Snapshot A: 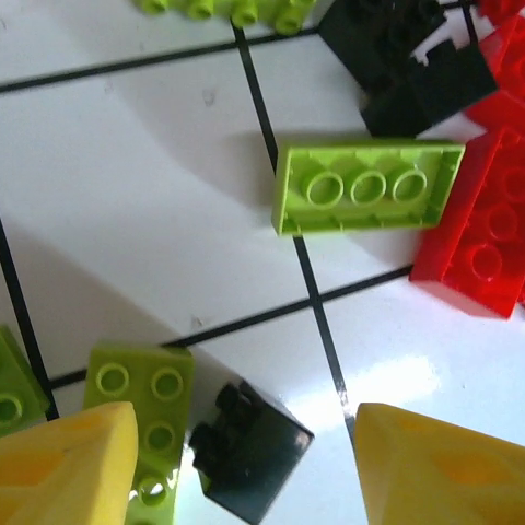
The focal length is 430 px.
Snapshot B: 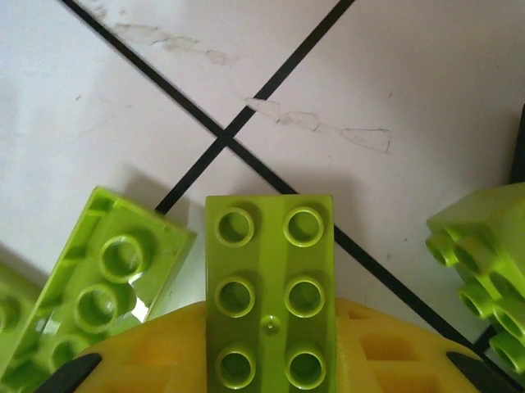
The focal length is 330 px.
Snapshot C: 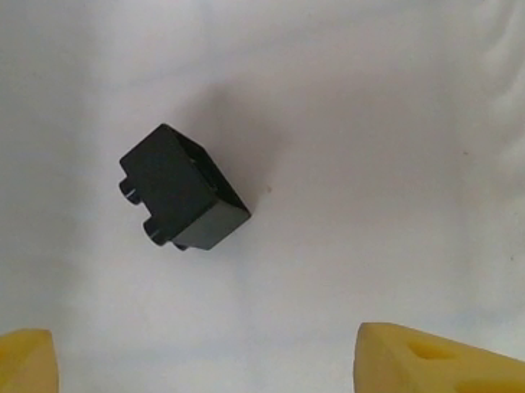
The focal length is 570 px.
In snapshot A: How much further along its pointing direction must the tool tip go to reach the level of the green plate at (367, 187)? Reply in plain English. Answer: About 83 mm.
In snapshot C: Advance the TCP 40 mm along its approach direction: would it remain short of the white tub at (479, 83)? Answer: Yes
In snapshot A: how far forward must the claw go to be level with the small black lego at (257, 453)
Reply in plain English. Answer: 19 mm along the approach axis.
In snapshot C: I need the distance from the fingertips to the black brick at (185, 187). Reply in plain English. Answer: Estimated at 77 mm.
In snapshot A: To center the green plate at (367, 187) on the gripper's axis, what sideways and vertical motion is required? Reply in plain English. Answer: Slide 45 mm right and 28 mm up.
